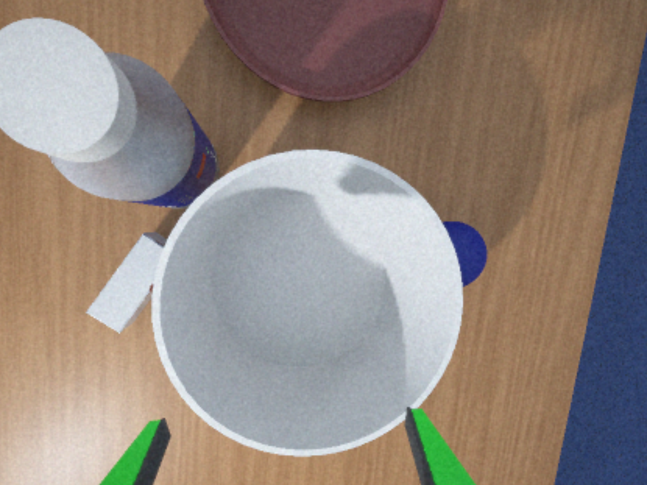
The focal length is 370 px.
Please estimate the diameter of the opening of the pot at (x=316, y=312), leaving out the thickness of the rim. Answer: 122 millimetres
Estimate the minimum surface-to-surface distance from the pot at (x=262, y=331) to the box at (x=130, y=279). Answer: 11 millimetres
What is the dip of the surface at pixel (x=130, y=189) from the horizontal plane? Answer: 69°
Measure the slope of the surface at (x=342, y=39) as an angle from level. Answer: 0°
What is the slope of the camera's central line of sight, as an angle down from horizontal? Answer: 81°
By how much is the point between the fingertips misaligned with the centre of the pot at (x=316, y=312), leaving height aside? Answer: 31 millimetres
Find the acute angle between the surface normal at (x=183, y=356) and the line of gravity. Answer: 87°
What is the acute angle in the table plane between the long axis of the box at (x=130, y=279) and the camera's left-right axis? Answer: 53°
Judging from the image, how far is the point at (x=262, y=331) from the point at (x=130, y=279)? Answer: 78 millimetres
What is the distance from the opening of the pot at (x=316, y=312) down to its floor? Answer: 73 millimetres
